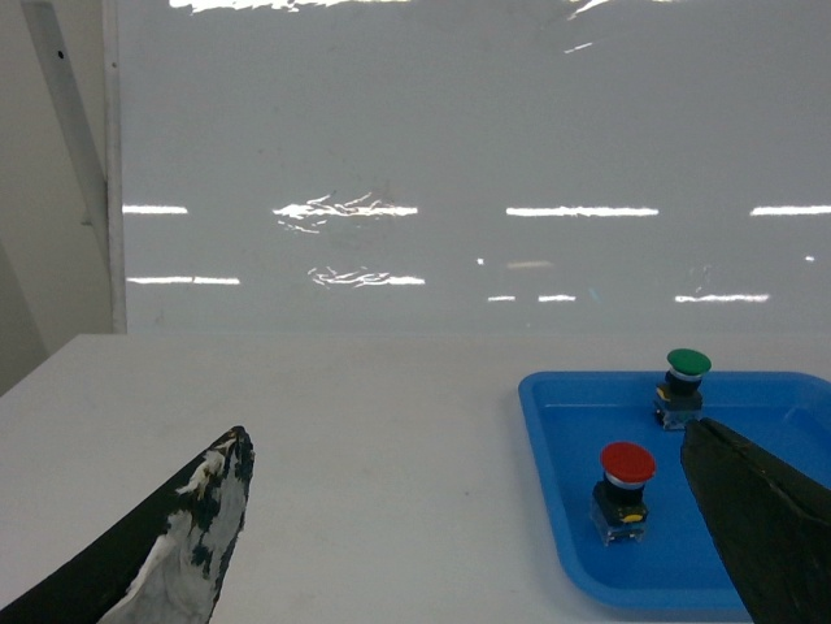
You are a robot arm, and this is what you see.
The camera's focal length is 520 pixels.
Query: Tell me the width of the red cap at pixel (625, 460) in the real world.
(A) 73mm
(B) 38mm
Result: (B) 38mm
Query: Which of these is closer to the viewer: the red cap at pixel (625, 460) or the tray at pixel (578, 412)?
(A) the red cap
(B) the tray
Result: (A) the red cap
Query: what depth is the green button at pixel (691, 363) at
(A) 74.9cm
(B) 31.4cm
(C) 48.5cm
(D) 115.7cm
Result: (C) 48.5cm
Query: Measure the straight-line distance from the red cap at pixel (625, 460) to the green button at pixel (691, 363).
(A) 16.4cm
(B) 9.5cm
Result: (A) 16.4cm
